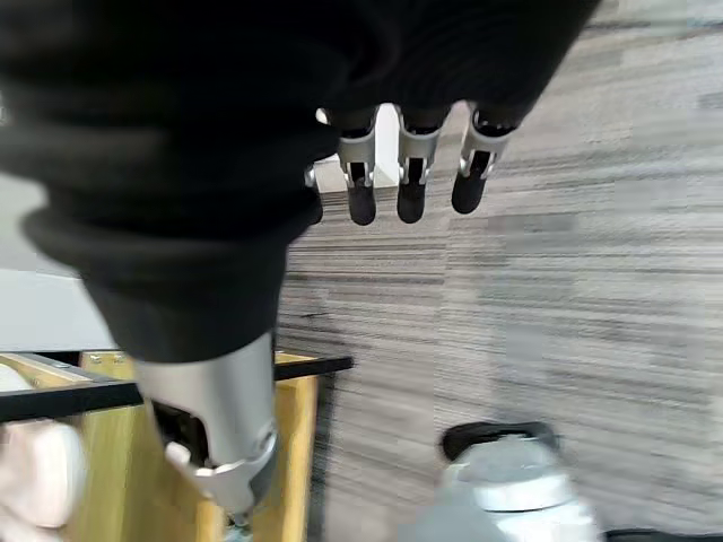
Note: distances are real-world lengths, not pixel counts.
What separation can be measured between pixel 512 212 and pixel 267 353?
2.040 ft

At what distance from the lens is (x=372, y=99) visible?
0.248 ft

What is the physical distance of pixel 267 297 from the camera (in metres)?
0.065

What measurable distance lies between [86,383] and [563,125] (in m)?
0.733

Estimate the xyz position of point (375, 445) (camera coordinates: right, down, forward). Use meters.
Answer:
(0.057, 0.297, 0.673)

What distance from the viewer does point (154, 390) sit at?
0.063 m

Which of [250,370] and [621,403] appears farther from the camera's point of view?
[621,403]

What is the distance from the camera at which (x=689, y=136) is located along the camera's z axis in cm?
49.5

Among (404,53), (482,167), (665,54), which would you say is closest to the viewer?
(404,53)

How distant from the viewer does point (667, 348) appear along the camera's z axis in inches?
19.04

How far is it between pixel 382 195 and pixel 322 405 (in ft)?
1.479

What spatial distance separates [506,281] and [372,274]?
0.812 ft

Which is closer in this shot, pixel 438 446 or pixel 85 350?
pixel 85 350

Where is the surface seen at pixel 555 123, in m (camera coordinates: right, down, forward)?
(0.341, -0.267, 0.581)

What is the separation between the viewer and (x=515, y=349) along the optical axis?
574 millimetres

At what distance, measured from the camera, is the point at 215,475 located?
71 mm

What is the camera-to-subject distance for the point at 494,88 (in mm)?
73

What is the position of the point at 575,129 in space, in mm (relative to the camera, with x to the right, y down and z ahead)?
(364, -251, 566)

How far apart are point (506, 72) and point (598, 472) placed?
2.046 feet

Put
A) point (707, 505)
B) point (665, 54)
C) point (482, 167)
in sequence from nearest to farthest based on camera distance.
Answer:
1. point (482, 167)
2. point (707, 505)
3. point (665, 54)

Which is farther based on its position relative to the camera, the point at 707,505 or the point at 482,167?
the point at 707,505

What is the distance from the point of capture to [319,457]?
73.3 centimetres

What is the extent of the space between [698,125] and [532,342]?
0.377m
